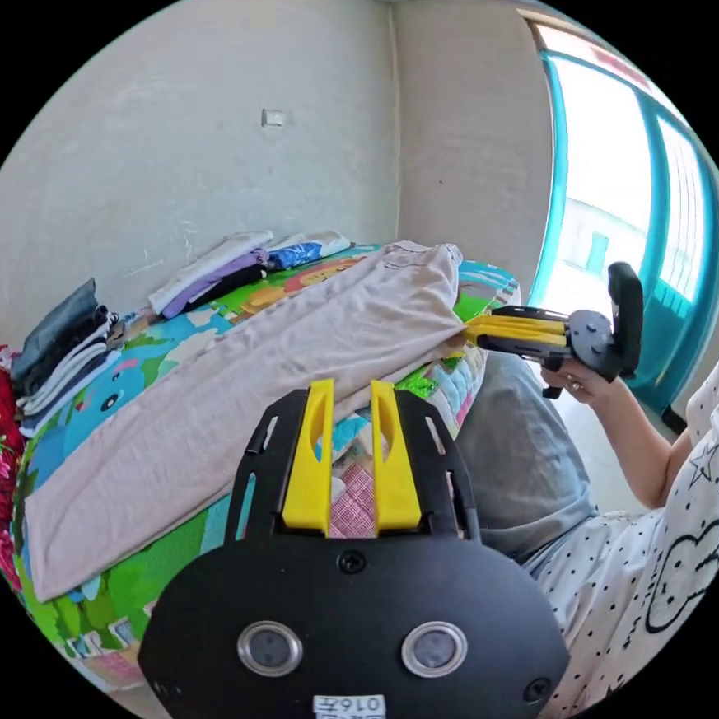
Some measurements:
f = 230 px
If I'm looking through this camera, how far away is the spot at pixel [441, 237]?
171.3 centimetres
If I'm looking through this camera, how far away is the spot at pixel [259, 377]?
33.6 centimetres
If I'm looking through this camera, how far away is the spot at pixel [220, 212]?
87.9 centimetres
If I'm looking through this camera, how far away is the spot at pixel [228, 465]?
22.7 centimetres
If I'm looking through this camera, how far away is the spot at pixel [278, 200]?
106.9 centimetres
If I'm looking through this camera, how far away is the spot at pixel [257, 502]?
5.9 centimetres
